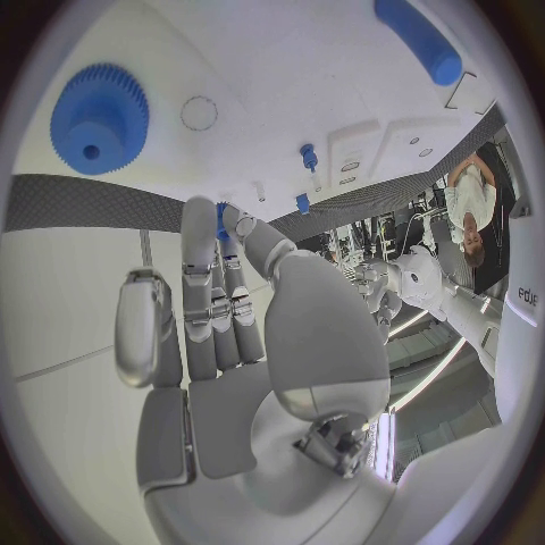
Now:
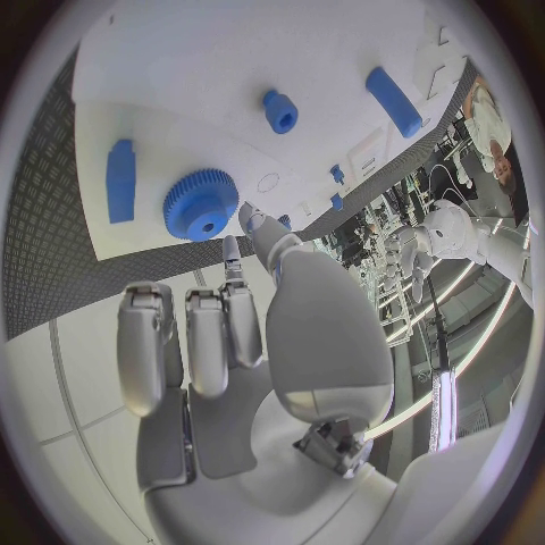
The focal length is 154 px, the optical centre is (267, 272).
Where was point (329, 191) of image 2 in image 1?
[295, 183]
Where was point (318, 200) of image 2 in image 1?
[278, 187]
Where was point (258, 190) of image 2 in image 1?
[183, 121]
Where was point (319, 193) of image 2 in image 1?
[281, 177]
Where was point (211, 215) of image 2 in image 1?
[90, 121]
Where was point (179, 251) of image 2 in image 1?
[87, 190]
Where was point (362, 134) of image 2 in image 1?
[354, 114]
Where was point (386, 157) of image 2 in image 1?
[371, 174]
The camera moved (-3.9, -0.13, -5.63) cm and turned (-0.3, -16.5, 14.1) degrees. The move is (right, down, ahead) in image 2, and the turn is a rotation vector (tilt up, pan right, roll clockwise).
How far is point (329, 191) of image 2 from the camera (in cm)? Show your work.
Match in image 1: (295, 183)
Lens distortion: too large to triangulate
Depth: about 24.4 cm
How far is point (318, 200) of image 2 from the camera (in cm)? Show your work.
Match in image 1: (278, 187)
Lens distortion: too large to triangulate
Depth: about 25.7 cm
